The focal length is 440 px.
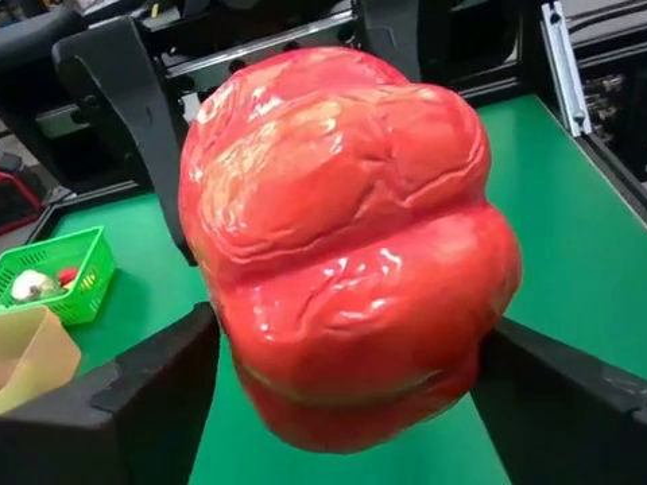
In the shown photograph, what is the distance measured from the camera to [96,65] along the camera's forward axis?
0.417 ft

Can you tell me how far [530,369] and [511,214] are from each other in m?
0.38

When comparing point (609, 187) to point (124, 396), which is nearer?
point (124, 396)

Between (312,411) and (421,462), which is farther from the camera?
(421,462)

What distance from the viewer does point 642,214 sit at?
38.7cm

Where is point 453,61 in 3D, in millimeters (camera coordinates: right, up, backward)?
(49, 69, -168)

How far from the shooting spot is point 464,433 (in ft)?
0.97

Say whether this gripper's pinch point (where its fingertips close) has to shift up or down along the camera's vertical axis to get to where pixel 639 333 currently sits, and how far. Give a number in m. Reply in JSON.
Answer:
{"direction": "down", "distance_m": 0.044}

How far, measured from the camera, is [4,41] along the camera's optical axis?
0.13 meters

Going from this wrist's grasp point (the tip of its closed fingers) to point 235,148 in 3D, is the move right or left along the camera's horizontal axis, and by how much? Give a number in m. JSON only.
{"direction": "left", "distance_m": 0.021}

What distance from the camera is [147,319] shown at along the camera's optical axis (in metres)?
0.46

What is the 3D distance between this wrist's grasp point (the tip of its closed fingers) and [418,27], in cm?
8.7

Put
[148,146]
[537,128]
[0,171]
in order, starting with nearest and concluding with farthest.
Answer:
[148,146] → [537,128] → [0,171]

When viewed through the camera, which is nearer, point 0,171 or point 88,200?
point 88,200

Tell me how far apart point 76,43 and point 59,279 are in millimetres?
491

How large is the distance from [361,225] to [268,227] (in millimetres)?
16

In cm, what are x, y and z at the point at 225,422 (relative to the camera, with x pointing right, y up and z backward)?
(-7.9, -14.5, -34.6)

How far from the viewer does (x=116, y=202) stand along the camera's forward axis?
26.01 inches

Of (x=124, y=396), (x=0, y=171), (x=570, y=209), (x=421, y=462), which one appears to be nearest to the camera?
(x=124, y=396)

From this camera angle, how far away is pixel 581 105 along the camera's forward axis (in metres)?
0.49

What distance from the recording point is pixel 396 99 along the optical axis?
8.2 centimetres

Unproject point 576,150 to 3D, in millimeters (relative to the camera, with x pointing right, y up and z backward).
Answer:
(264, 97, -470)

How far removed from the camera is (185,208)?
9.1cm

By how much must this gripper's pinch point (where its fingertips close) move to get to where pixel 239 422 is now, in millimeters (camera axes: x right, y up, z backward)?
(-72, -124, -234)

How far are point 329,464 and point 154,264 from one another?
0.33 metres
